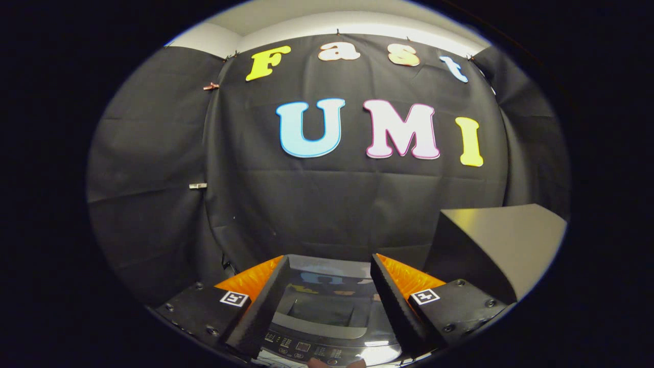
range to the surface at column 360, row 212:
74.7 cm
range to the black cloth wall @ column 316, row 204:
76.2 cm
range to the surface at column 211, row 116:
73.6 cm
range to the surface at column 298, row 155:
73.8 cm
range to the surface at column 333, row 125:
70.4 cm
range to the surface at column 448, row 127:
63.4 cm
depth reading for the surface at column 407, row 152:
68.7 cm
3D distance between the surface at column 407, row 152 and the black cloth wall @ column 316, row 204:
50.1 cm
